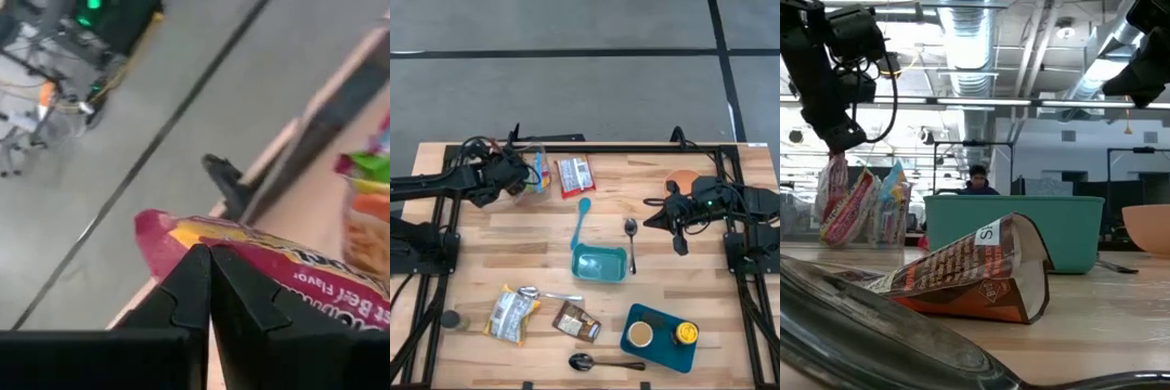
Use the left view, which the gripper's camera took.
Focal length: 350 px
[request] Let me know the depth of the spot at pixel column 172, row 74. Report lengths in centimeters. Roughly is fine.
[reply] Around 214 cm.
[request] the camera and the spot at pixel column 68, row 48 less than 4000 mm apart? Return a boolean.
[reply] true
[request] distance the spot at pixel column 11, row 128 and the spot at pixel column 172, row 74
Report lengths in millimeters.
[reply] ~2118 mm
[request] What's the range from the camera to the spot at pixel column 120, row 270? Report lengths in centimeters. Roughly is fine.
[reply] That's 187 cm.
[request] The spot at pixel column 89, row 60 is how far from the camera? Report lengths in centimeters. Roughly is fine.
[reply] Somewhere near 281 cm.
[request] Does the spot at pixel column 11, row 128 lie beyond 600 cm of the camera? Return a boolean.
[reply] false
